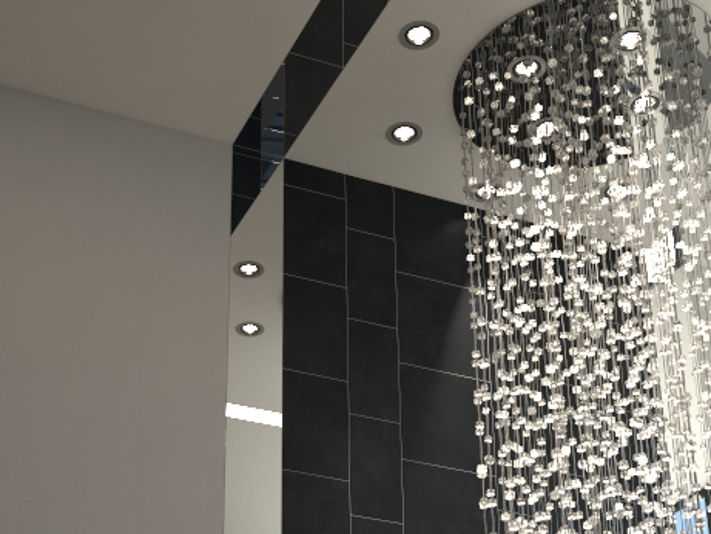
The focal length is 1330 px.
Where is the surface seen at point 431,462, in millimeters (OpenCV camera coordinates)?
(391, 995, 6855)

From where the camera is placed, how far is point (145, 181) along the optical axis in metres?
6.95

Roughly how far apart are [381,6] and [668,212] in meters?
2.37

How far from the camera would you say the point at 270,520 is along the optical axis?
626 cm

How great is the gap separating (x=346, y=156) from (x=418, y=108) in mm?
515

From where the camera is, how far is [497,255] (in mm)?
6436

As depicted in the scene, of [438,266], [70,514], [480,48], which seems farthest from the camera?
[438,266]

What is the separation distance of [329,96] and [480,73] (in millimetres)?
751

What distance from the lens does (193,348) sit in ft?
21.6

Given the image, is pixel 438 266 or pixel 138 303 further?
pixel 438 266

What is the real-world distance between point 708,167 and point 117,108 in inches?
114

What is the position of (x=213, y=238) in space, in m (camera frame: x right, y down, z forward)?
(-0.73, -0.14, 6.96)

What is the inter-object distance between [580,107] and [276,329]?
179cm

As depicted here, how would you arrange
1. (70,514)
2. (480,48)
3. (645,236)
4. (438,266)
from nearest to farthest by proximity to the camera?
(70,514), (480,48), (438,266), (645,236)

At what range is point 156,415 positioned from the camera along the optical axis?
6.28 m

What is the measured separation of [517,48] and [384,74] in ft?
2.11

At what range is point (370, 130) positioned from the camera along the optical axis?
7.29 m

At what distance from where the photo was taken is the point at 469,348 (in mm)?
7352

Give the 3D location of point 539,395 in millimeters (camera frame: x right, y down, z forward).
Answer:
(858, 611, 6391)

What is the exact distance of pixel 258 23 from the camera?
260 inches

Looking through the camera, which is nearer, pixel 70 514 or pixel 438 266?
pixel 70 514

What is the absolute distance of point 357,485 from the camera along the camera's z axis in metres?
6.58
